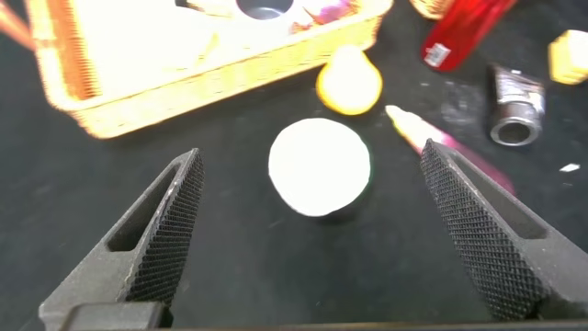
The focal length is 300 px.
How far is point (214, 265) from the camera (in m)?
0.31
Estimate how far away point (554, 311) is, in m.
0.06
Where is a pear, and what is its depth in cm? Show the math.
Position in the image: (350, 77)
Endpoints: (326, 65), (376, 101)
Apparent size = √((376 − 326)² + (101 − 65)²) = 62 px
Actual size ≈ 7.3 cm
Depth = focal length × actual size ÷ apparent size = 300 × 7.3 ÷ 62 = 35.3 cm
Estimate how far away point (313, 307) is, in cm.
29.8
